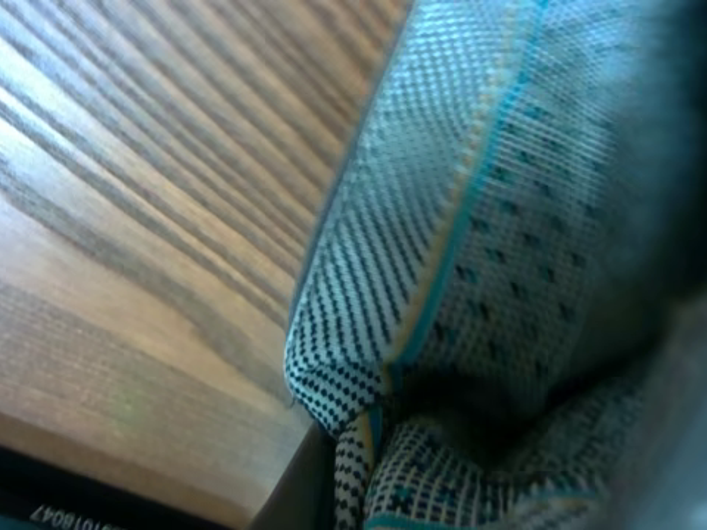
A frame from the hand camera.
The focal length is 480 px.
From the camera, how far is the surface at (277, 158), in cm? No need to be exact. 15 cm
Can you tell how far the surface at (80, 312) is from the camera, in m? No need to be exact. 0.17 m
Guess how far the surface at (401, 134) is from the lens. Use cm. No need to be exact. 14 cm
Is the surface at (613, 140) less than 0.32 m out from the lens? yes
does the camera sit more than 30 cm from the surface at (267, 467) no
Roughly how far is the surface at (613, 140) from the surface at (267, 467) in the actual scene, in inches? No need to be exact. 8 in
